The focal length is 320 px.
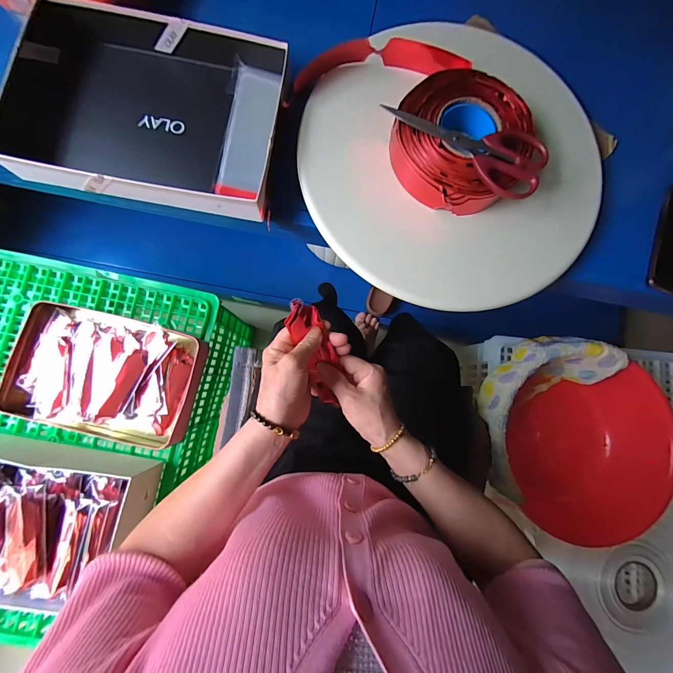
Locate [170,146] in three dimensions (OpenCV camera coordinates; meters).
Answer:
(-0.217, -0.248, 0.420)

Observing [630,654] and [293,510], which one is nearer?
[293,510]

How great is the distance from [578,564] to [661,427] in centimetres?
30.6

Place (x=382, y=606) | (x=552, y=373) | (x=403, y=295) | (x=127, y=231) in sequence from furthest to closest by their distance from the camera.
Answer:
(x=127, y=231) → (x=552, y=373) → (x=403, y=295) → (x=382, y=606)

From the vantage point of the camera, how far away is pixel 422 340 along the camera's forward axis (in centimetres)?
61.0

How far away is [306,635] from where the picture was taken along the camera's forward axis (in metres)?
0.18

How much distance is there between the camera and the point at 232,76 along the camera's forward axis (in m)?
0.44

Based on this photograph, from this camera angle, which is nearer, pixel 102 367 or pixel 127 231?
pixel 102 367

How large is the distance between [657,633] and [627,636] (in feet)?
0.21

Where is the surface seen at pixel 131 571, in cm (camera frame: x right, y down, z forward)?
(-17.2, 19.8, 27.2)

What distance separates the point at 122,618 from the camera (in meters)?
0.23

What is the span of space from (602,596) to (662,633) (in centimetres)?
12.4

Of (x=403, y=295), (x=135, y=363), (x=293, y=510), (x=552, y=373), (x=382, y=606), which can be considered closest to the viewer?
(x=382, y=606)

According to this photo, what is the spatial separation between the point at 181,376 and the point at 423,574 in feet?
1.73

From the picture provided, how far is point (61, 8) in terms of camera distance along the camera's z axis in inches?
15.89

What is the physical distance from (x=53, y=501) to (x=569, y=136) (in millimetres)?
913

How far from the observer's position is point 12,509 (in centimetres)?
46.9

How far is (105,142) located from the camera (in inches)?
16.17

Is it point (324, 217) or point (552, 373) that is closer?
point (324, 217)

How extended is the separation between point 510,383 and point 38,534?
759 millimetres

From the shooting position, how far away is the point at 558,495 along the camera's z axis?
576 mm

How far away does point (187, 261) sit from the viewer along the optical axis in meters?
0.86

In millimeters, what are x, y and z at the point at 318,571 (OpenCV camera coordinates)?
(-12, 158, 217)
